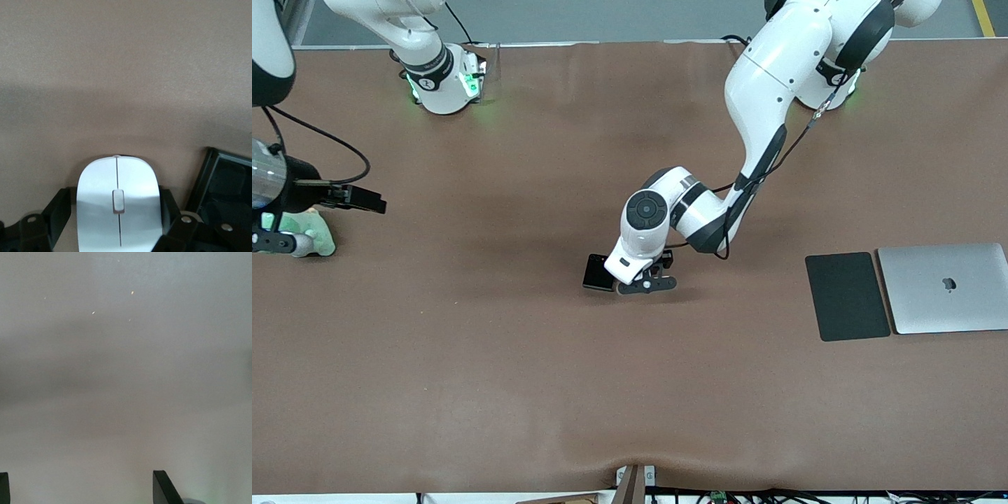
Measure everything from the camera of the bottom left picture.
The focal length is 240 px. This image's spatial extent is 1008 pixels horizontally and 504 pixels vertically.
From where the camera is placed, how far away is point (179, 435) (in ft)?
1.89

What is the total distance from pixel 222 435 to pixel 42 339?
453mm

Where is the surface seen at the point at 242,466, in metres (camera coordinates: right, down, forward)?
(0.280, 0.214, 0.612)

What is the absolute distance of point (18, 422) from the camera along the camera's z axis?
554 mm

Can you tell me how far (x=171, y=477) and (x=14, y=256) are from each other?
23.74 inches

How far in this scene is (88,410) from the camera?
0.55 meters

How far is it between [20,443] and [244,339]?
1.802ft

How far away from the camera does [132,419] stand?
0.56 meters

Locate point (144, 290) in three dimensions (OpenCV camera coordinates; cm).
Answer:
(3.2, -16.3, 46.6)

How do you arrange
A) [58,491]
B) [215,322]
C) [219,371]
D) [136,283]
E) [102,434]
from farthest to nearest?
[58,491], [102,434], [219,371], [215,322], [136,283]

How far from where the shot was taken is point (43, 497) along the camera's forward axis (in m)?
0.64

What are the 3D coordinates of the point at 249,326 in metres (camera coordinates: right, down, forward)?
(0.234, -0.099, 0.497)

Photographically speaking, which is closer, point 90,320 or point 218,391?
point 90,320

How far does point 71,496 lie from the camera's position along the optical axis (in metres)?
0.64

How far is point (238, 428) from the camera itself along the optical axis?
574 mm

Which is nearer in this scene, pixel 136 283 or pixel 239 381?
pixel 136 283

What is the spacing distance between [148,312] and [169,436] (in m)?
0.29

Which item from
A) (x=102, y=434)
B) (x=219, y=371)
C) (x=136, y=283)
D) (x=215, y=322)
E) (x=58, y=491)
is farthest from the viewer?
(x=58, y=491)

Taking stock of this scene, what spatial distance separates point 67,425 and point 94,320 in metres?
0.25

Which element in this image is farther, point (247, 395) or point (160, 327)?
point (247, 395)

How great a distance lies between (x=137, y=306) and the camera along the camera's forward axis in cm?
47.6

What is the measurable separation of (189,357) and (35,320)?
32.0cm

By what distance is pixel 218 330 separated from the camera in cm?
49.7
